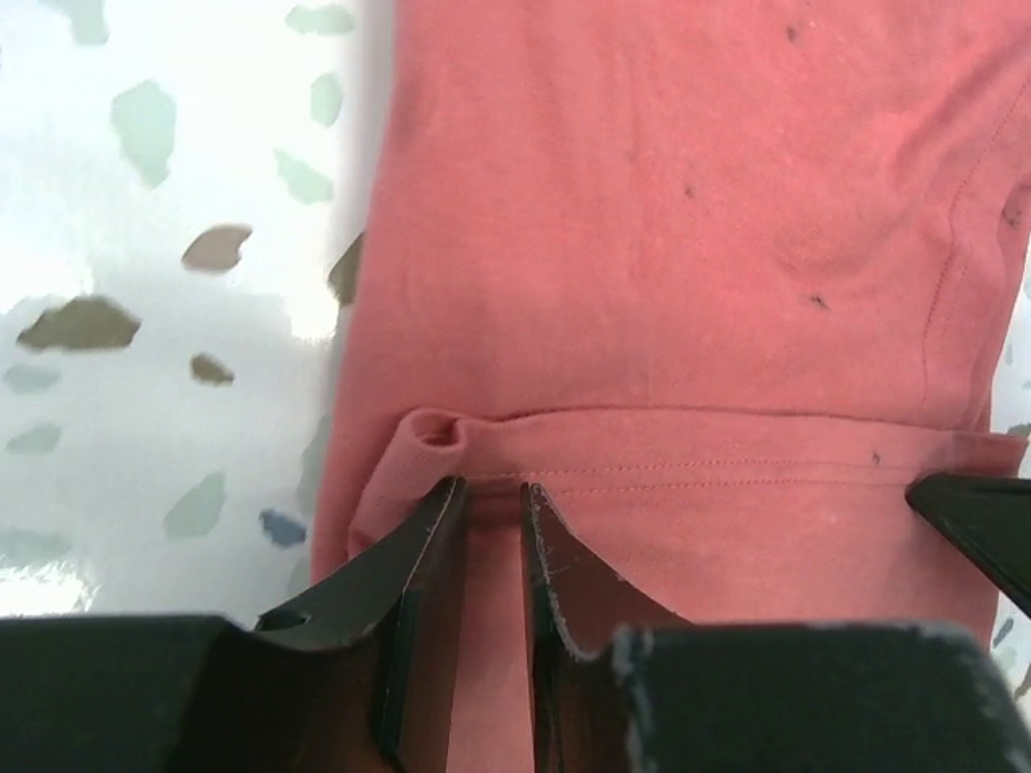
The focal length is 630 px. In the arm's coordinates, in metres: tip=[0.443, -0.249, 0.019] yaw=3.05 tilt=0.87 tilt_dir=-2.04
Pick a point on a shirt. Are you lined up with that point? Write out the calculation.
Shirt: at (677, 242)
Where the gripper would land if lowered straight down: (475, 486)
Offset right in the picture ≈ 0.057 m
Offset up in the picture ≈ 0.065 m
Picture right, in the arm's axes = (cos(yaw), sin(yaw)) = (cos(3.05), sin(3.05)) = (-0.996, 0.091)
Picture up, in the arm's axes = (-sin(yaw), cos(yaw)) = (-0.091, -0.996)
Move = offset right × picture right + offset up × picture up = 0.057 × (-0.996, 0.091) + 0.065 × (-0.091, -0.996) = (-0.063, -0.060) m
New position = tip + move = (0.443, -0.249) + (-0.063, -0.060) = (0.380, -0.309) m
Length of the move = √((-0.063)² + (-0.060)²) = 0.087 m
Lined up (within 0.02 m)? 0.087 ≥ 0.02, so no
